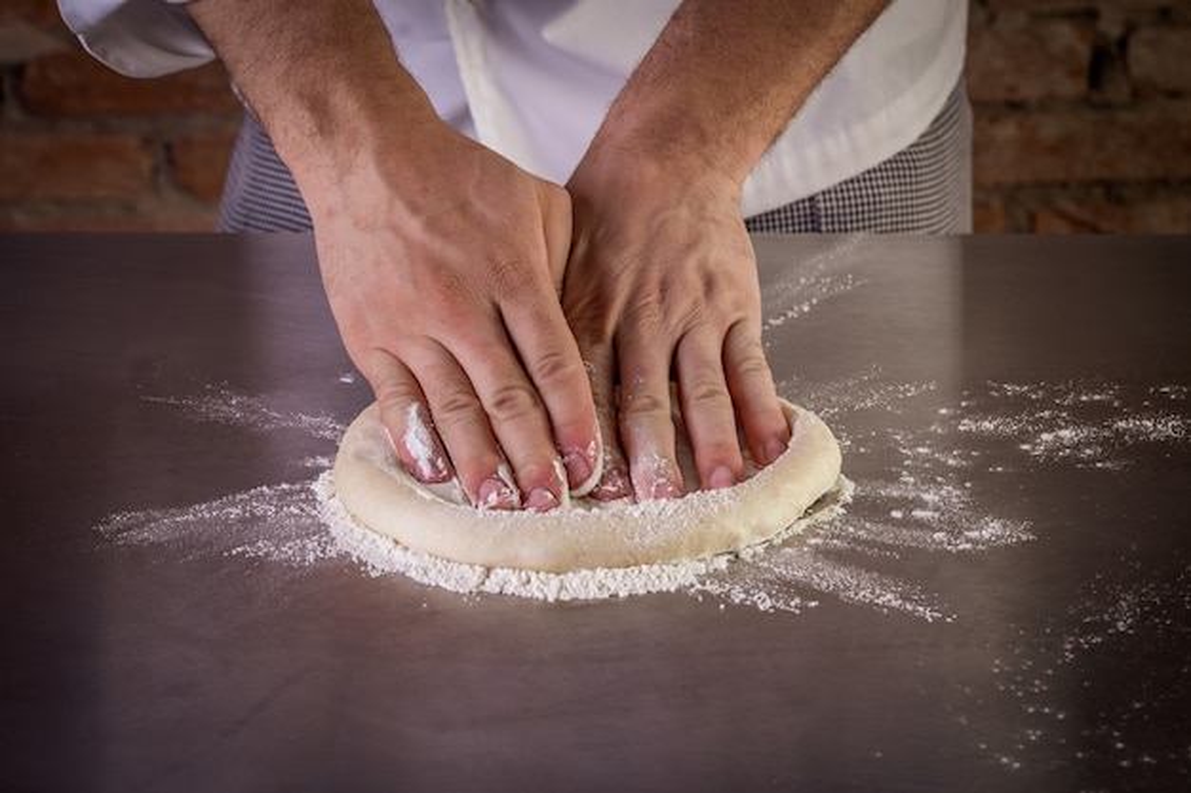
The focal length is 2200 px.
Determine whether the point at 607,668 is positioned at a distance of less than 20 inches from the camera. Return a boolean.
false
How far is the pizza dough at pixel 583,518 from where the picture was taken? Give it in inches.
approximately 38.9 inches
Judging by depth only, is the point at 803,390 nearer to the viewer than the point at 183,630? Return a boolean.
false
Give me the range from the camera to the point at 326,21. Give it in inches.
approximately 47.9 inches
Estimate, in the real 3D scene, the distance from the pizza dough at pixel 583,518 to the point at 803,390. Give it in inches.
approximately 9.2 inches
